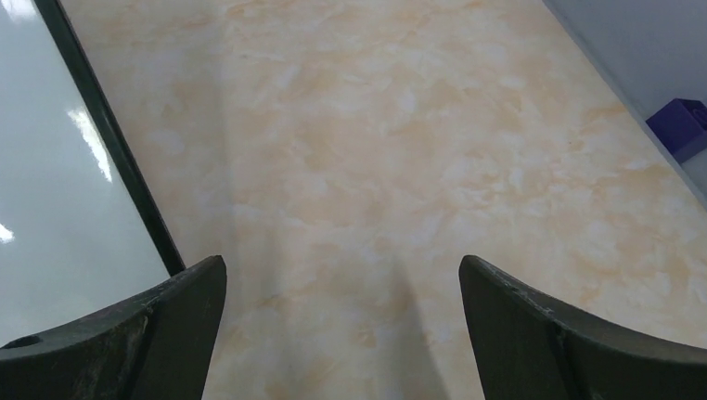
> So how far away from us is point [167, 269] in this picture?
145 mm
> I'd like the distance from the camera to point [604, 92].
278 mm
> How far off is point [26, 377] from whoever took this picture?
54 mm
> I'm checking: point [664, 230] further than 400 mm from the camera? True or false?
false
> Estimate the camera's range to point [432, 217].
222 mm
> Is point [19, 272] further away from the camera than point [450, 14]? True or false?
false
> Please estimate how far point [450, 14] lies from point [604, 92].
126 mm
